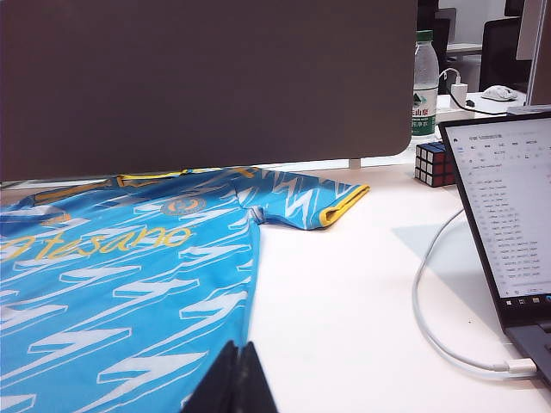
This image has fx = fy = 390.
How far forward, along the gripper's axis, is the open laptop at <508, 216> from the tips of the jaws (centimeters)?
around 24.6 centimeters
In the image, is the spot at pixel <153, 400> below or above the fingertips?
below
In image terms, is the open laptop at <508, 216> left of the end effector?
no
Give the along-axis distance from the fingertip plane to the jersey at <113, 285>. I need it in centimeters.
around 27.1 centimeters
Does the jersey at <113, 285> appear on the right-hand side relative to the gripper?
no
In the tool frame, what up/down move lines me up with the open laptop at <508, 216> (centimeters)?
down 11.6 centimeters
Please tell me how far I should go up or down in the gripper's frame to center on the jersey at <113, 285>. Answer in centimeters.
down 23.2 centimeters
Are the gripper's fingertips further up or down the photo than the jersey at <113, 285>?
down
